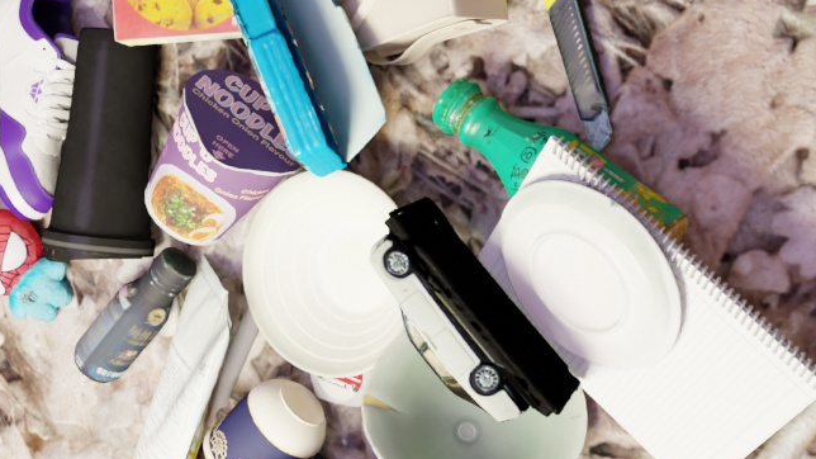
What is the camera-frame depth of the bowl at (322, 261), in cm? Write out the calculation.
Edges: (337, 171), (337, 377)
Real size across the line of sight ≈ 17.7 cm
Size in pixels = 377 - 171 = 206 px
Focal length ≈ 1160 px
Depth = focal length · real size / size in pixels = 1160 · 17.7 / 206 = 99.7 cm
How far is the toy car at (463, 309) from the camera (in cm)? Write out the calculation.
Edges: (391, 211), (555, 414)
Real size across the line of sight ≈ 19.9 cm
Size in pixels = √((555 - 391)² + (414 - 211)²) = 261 px
Depth = focal length · real size / size in pixels = 1160 · 19.9 / 261 = 88.4 cm
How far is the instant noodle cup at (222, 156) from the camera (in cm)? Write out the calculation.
Edges: (146, 207), (268, 103)
Real size across the line of sight ≈ 14.1 cm
Size in pixels = √((268 - 146)² + (207 - 103)²) = 160 px
Depth = focal length · real size / size in pixels = 1160 · 14.1 / 160 = 102.2 cm
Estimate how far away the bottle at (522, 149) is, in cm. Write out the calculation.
Edges: (433, 107), (681, 236)
Real size across the line of sight ≈ 21.3 cm
Size in pixels = √((681 - 433)² + (236 - 107)²) = 280 px
Depth = focal length · real size / size in pixels = 1160 · 21.3 / 280 = 88.2 cm
